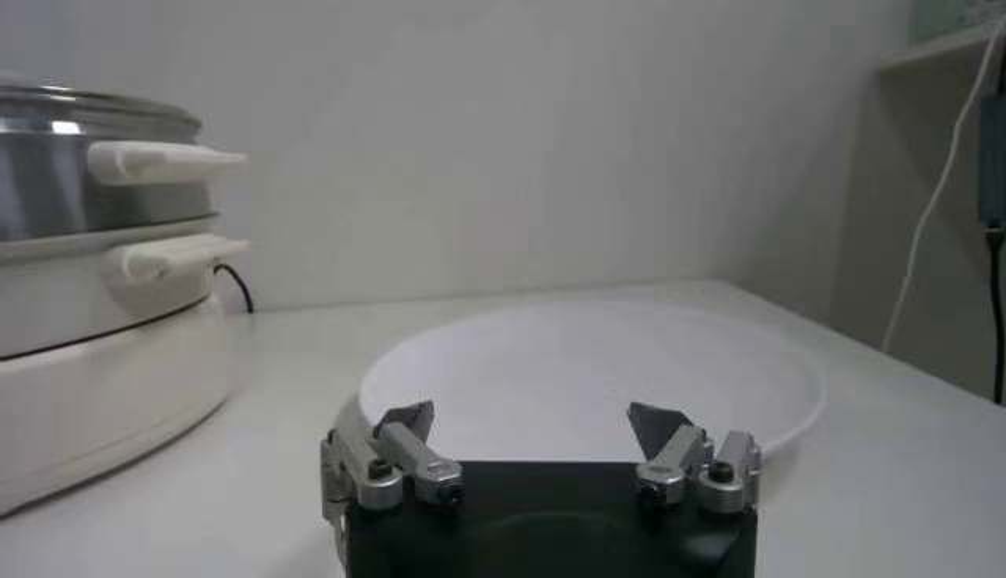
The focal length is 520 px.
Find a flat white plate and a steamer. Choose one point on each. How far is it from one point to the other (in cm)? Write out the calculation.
Flat white plate: pixel (596, 369), depth ≈ 42.6 cm
Steamer: pixel (63, 181), depth ≈ 27.4 cm
Difference across the image ≈ 33.5 cm
Depth difference = 42.6 − 27.4 = 15.2 cm
Total distance = √(difference across the image² + depth difference²) = √(33.5² + 15.2²) = 36.8 cm
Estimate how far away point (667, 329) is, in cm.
46.0
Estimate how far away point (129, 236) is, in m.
0.301
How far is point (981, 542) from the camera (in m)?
0.222
